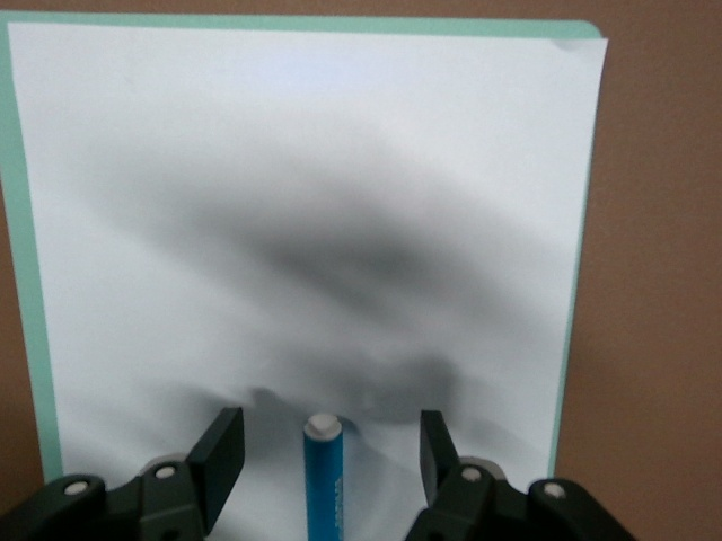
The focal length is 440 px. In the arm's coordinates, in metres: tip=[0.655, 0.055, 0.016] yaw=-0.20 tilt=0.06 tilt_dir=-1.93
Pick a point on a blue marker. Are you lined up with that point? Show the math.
Blue marker: at (322, 431)
Going straight down, the gripper lands at: (337, 410)
Error right in the picture: about -0.006 m
Error up in the picture: about -0.005 m
Picture right, in the arm's axes = (cos(yaw), sin(yaw)) = (cos(-0.20), sin(-0.20)) = (0.980, -0.199)
Picture up, in the arm's axes = (-sin(yaw), cos(yaw)) = (0.199, 0.980)
Move = error right * picture right + error up * picture up = -0.006 * (0.980, -0.199) + (-0.005) * (0.199, 0.980) = (-0.007, -0.004) m
New position = tip + move = (0.655, 0.055) + (-0.007, -0.004) = (0.648, 0.051) m
Length of the move = sqrt((-0.007)^2 + (-0.004)^2) = 0.008 m
Lined up (within 0.02 m)? 0.008 < 0.02, so yes
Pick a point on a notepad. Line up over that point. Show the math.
Notepad: at (287, 219)
Going straight down, the gripper lands at: (337, 410)
Error right in the picture: about -0.018 m
Error up in the picture: about 0.078 m
Picture right, in the arm's axes = (cos(yaw), sin(yaw)) = (cos(-0.20), sin(-0.20)) = (0.980, -0.199)
Picture up, in the arm's axes = (-sin(yaw), cos(yaw)) = (0.199, 0.980)
Move = error right * picture right + error up * picture up = -0.018 * (0.980, -0.199) + 0.078 * (0.199, 0.980) = (-0.002, 0.080) m
New position = tip + move = (0.655, 0.055) + (-0.002, 0.080) = (0.653, 0.135) m
Length of the move = sqrt((-0.002)^2 + 0.080^2) = 0.080 m
Lined up already (within 0.02 m)? 0.080 >= 0.02, so no
